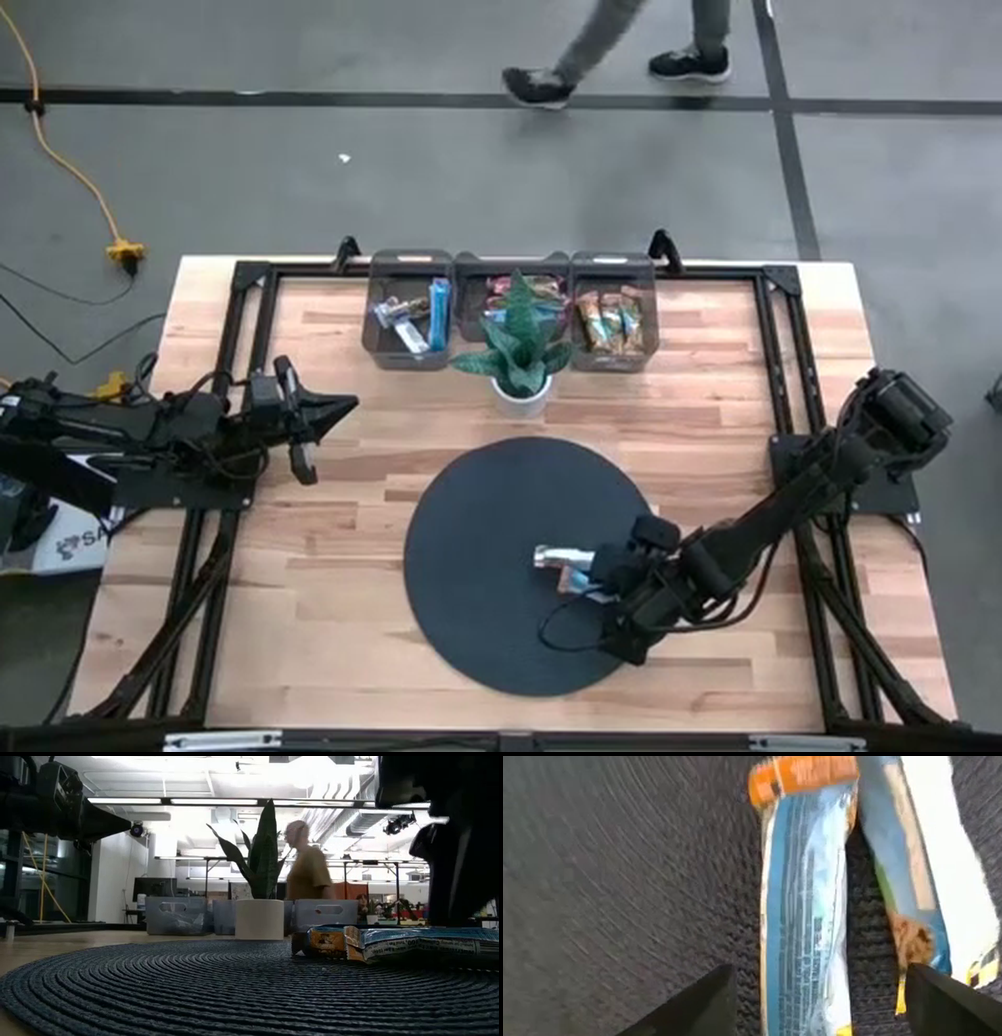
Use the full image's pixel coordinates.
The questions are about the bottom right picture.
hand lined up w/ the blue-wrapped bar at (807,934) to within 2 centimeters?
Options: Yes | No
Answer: Yes
